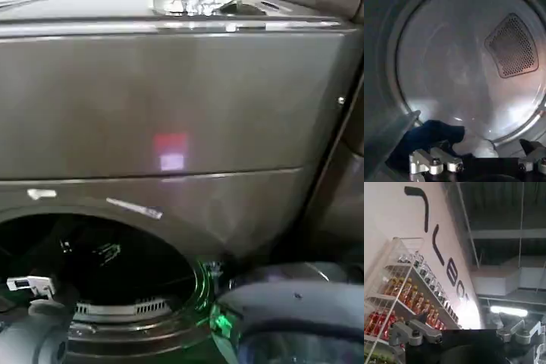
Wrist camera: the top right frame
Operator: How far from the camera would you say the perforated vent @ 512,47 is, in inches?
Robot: Around 1.9 inches.
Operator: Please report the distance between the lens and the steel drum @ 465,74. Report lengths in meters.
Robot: Around 0.051 meters.
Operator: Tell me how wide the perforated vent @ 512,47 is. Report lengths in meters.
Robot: Just about 0.013 meters.
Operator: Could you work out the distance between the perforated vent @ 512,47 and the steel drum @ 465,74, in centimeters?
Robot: roughly 1.6 centimeters
